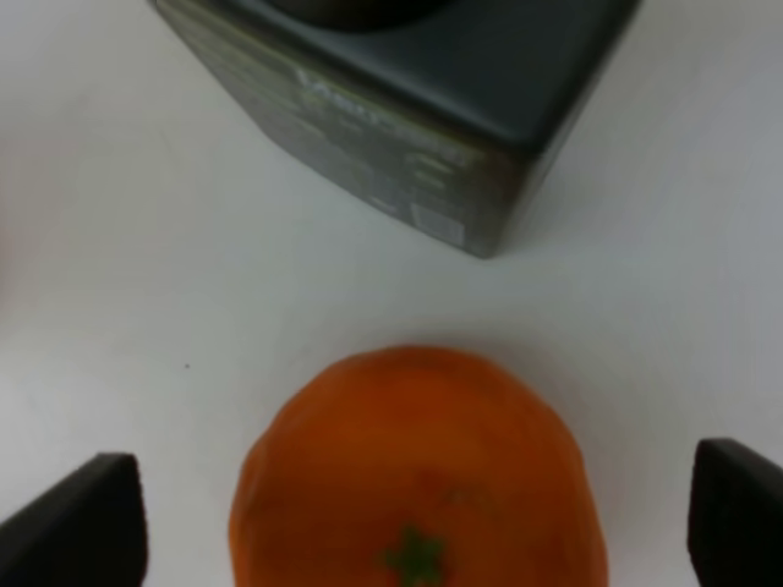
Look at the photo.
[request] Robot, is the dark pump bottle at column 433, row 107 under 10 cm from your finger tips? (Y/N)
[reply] Y.
